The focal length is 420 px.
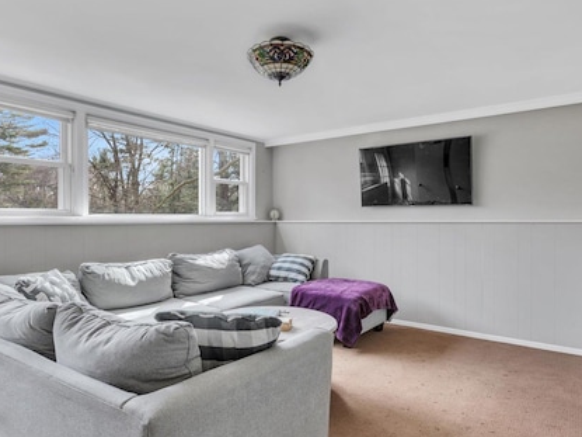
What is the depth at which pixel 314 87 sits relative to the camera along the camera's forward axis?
11.0 feet

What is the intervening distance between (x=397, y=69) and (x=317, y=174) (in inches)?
91.8

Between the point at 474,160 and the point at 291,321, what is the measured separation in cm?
263

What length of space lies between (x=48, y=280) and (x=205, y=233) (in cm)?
197

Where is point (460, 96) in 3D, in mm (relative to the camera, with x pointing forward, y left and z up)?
(3622, -1404, 1009)

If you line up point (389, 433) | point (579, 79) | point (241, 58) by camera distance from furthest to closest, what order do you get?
point (579, 79) > point (241, 58) > point (389, 433)

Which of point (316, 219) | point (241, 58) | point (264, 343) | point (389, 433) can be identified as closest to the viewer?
point (264, 343)

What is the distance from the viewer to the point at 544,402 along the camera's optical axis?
8.58 ft

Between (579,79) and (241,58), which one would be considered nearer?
(241,58)

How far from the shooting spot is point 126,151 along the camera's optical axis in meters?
3.98

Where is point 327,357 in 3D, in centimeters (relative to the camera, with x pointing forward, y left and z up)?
(169, -14, -56)

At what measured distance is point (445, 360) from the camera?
3.37 m

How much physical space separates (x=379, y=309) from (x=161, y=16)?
3028mm

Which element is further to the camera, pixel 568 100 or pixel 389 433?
pixel 568 100

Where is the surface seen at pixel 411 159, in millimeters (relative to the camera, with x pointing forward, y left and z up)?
(4417, -1229, 598)

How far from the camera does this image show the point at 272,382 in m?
1.36

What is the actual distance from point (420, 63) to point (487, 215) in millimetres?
1901

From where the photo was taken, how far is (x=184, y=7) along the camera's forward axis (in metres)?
2.10

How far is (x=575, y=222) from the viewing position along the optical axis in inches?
140

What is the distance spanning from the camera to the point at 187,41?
2475mm

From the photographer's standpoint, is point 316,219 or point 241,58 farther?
point 316,219

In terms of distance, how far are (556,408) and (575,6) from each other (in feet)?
7.20

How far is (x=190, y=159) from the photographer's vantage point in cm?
464
